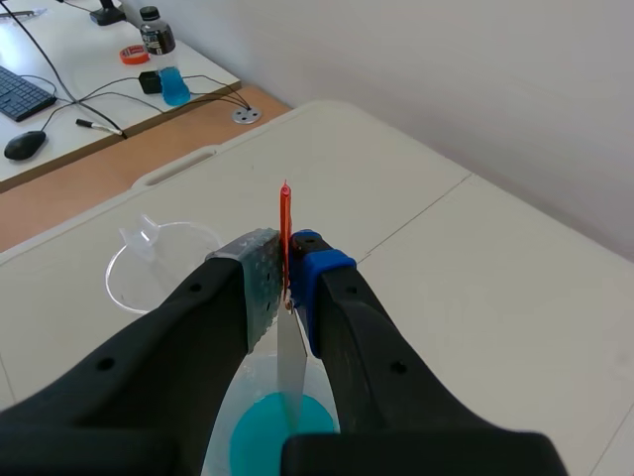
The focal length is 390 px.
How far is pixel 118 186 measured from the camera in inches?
32.18

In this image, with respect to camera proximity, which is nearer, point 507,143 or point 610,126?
point 610,126

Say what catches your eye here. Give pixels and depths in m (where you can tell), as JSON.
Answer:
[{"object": "plate", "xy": [289, 381]}, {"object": "blue solution", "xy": [260, 442], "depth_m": 0.285}]

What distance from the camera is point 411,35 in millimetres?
625

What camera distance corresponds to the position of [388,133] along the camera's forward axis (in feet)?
1.823

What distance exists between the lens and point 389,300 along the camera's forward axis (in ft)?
1.269

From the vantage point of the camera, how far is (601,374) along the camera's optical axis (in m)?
0.343

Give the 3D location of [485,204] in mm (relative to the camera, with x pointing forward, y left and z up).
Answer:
(466, -197, 37)

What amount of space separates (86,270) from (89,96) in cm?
82.2

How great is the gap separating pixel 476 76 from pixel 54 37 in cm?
138.7

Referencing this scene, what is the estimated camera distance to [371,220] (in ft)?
1.482

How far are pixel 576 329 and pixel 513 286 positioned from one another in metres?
0.067

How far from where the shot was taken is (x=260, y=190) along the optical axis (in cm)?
48.6

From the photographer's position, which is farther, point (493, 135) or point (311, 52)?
point (311, 52)

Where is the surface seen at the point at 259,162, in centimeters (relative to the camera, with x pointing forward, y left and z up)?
(51.9, 8.5, 9.9)

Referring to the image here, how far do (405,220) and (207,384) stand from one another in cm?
38.8

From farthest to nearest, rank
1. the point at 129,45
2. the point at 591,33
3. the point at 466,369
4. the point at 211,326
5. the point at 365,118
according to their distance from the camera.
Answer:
the point at 129,45 > the point at 365,118 > the point at 591,33 > the point at 466,369 > the point at 211,326

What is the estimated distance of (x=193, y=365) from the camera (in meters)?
0.081
